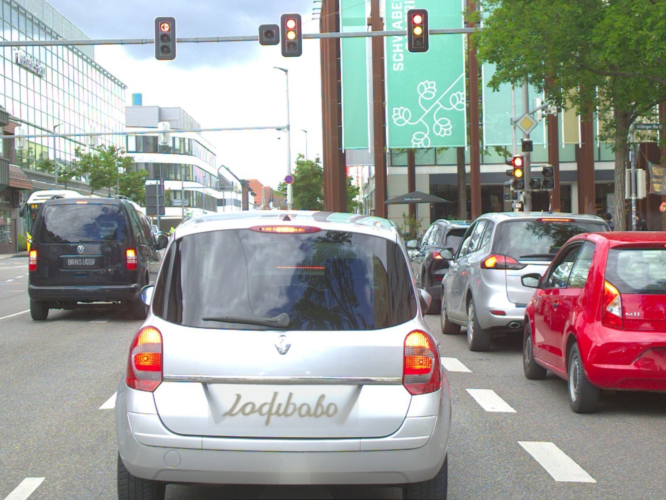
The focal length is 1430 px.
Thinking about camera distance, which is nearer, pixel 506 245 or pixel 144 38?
pixel 506 245

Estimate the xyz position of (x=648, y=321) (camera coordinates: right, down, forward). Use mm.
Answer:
(2444, 551, 11065)

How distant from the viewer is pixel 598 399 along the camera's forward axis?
36.6ft

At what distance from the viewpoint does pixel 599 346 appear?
11098 millimetres

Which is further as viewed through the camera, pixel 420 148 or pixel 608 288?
pixel 420 148

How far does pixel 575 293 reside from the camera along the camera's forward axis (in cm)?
1222

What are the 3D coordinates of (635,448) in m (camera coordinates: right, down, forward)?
(2.10, 1.36, 9.89)

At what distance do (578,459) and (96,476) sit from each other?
316 cm

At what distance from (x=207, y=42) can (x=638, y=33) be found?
50.6 ft

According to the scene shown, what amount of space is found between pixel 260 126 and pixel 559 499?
57.9m

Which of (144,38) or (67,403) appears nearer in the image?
(67,403)

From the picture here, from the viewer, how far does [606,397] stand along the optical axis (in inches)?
439

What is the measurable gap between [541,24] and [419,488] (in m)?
20.3

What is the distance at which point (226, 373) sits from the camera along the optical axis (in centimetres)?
672

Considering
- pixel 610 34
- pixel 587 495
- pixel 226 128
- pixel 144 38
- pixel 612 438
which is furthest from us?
pixel 226 128

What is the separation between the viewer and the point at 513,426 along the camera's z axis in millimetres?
10778

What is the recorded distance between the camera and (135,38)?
34715 millimetres

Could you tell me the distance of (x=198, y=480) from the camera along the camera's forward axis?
674cm

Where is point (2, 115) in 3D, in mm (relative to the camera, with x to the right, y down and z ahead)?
(-16880, -6826, 72775)

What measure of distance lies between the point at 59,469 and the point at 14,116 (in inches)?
2665

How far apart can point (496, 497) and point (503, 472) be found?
978 millimetres

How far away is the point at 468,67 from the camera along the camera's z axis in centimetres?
6486

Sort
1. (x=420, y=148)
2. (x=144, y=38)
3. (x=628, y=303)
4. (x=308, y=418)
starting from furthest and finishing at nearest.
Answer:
(x=420, y=148)
(x=144, y=38)
(x=628, y=303)
(x=308, y=418)
